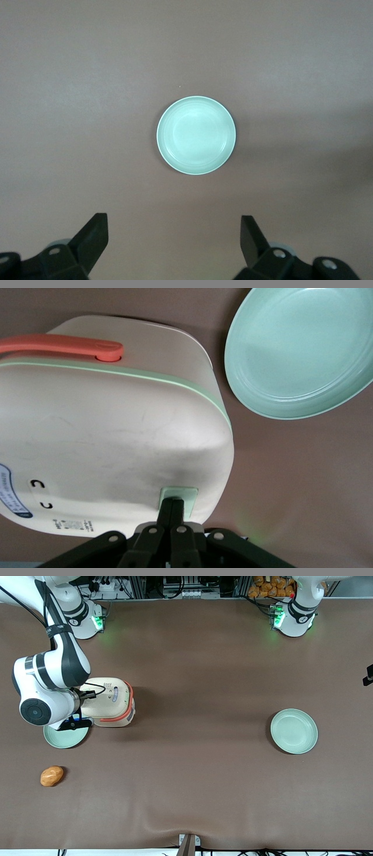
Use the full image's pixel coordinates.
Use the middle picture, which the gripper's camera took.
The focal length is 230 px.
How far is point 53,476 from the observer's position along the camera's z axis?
0.140 meters

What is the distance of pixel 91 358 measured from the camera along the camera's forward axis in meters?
0.137

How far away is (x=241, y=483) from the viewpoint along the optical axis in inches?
17.66

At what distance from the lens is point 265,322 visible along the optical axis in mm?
253

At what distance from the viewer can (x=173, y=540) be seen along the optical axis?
0.099 meters

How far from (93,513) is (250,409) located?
228 millimetres

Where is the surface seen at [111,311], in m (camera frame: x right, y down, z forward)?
(-0.087, -0.130, 0.249)

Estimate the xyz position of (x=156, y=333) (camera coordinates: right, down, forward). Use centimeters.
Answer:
(-3.0, -8.8, 20.9)

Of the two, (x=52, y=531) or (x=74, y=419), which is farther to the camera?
(x=52, y=531)

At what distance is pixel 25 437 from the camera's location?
0.400 ft

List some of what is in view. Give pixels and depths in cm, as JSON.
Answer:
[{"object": "small pale green button", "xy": [187, 494], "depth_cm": 15.5}]

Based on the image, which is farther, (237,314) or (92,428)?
(237,314)

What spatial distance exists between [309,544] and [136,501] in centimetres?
67.1

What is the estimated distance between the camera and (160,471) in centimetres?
14.0

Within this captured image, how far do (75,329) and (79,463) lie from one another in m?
0.132

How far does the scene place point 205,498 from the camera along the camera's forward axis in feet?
0.533

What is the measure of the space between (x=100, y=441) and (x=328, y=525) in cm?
64.1

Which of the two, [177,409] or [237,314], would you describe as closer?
[177,409]
